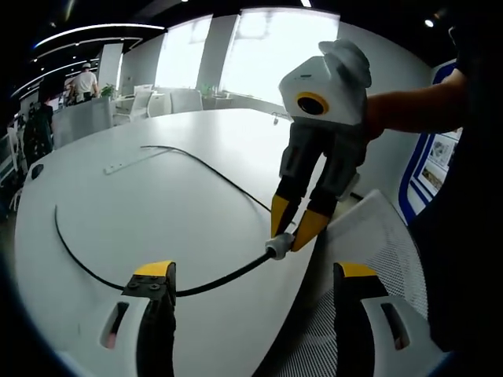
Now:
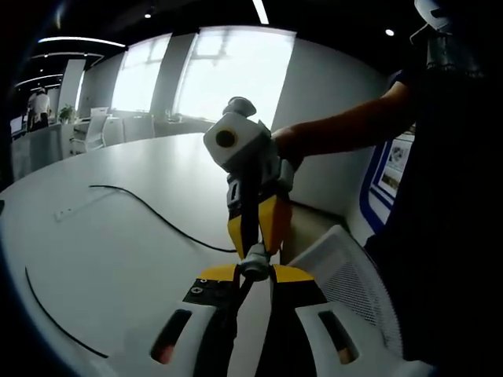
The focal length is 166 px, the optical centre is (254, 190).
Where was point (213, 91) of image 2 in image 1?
[260, 70]
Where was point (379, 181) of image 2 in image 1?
[419, 174]
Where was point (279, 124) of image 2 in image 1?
hidden
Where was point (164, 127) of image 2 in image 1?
[212, 102]
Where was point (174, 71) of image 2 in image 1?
[218, 50]
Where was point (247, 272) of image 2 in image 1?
moved
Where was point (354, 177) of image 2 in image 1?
[397, 167]
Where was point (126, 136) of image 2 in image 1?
[173, 109]
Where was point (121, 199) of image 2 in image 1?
[174, 157]
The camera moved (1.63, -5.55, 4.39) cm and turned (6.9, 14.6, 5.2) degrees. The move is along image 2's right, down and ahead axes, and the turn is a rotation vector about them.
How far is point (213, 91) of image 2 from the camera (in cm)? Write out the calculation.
In image 1: (260, 70)
Lens distortion: too large to triangulate
Estimated depth ≈ 226.0 cm
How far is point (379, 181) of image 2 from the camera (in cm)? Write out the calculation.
In image 1: (419, 174)
Lens distortion: too large to triangulate
Estimated depth ≈ 153.0 cm
